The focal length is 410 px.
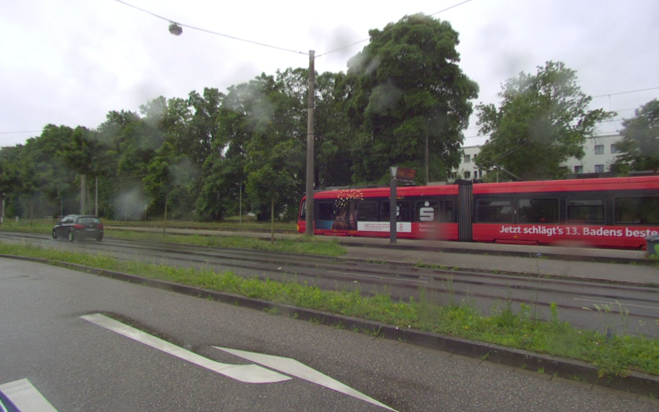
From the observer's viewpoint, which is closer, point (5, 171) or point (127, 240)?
point (127, 240)

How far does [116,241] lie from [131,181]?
1391 inches

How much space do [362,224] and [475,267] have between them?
13785 millimetres

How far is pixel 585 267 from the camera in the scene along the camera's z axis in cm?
1225

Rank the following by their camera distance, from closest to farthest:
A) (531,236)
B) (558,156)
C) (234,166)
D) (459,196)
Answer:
(531,236), (459,196), (558,156), (234,166)

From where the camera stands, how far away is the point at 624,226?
17.7 metres

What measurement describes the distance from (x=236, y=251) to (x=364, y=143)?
19.1m

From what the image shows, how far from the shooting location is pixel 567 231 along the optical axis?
19042 mm

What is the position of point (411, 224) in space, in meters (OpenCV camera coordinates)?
(4.82, 1.08, 24.06)

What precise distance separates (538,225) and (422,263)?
30.4 feet

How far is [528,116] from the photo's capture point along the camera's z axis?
39077 millimetres

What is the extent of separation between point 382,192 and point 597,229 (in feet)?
37.4

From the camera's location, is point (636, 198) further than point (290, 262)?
Yes

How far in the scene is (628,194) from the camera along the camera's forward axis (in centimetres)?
1767

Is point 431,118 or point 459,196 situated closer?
point 459,196

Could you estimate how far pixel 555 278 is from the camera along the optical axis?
1107 centimetres

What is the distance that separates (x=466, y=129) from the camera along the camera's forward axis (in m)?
38.0

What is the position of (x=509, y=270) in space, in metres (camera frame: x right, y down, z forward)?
(5.26, 1.84, 12.03)

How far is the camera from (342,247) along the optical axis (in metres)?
17.0

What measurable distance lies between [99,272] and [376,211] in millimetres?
20455

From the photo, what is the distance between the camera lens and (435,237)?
2316 cm

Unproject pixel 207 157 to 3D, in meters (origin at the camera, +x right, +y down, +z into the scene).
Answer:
(-16.58, -6.34, 55.50)

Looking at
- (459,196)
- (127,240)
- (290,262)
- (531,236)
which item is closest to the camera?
(290,262)
